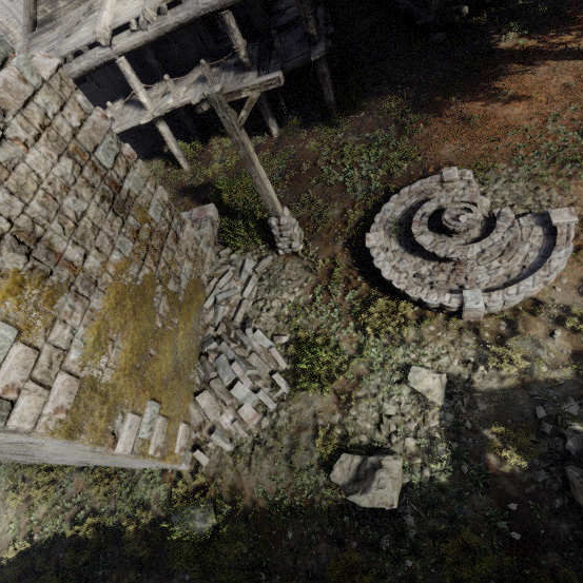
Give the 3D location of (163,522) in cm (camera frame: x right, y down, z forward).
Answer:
(-276, 496, 722)

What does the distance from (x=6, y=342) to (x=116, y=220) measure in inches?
126

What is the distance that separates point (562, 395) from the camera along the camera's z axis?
6224 mm

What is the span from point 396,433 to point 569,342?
366 centimetres

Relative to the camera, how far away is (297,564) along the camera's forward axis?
6.31m

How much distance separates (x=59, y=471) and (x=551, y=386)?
11955 millimetres

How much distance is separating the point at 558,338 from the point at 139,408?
27.2 ft

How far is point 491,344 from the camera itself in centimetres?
704

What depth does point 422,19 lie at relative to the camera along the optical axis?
13002 mm

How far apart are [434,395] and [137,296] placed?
21.2 ft

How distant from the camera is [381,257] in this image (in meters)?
8.30

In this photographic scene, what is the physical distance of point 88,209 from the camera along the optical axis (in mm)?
6217

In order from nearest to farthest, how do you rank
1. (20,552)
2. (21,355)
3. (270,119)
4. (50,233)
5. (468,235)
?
(21,355) → (50,233) → (468,235) → (20,552) → (270,119)

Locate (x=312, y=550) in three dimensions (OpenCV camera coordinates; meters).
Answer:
(0.37, 4.80, 6.34)

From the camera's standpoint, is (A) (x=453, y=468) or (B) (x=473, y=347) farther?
(B) (x=473, y=347)

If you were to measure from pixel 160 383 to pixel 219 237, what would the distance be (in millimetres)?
5915

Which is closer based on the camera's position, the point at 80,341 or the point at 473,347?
the point at 80,341

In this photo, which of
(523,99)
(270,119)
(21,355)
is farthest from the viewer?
(270,119)

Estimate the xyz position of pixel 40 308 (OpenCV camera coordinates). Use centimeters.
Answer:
(-394, 26, 512)

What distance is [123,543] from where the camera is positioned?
301 inches

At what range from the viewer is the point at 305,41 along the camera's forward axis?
456 inches

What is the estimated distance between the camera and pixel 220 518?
697cm

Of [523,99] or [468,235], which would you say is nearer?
[468,235]
